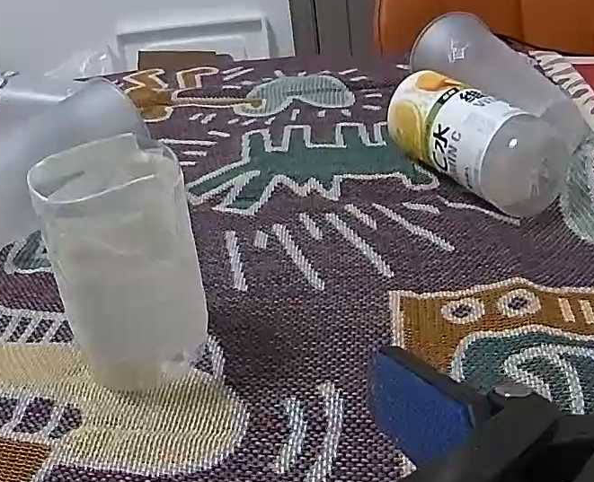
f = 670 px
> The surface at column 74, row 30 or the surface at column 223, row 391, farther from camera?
surface at column 74, row 30
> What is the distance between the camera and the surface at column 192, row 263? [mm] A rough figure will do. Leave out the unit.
283
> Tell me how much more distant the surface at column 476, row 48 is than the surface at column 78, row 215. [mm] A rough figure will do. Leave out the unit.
250
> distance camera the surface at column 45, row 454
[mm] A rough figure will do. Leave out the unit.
264
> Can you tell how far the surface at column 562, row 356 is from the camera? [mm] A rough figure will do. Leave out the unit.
289
